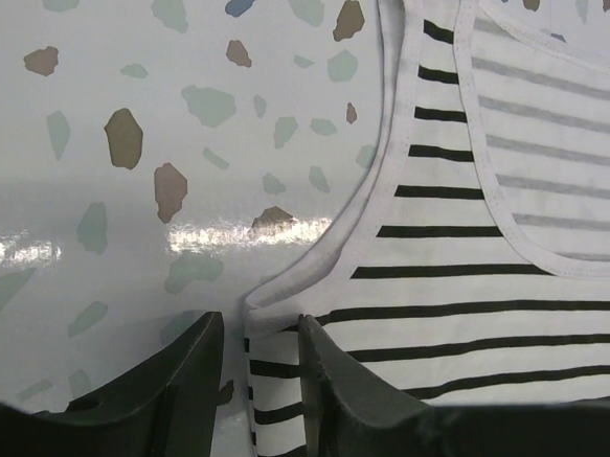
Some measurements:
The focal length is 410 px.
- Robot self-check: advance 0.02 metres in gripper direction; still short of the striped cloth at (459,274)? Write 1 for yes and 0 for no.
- 1
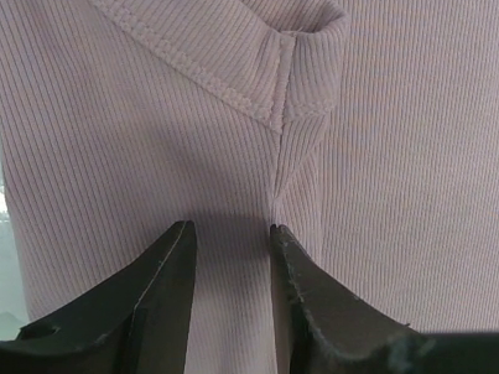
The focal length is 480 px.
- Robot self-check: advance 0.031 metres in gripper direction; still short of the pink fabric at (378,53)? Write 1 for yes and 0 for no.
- 1
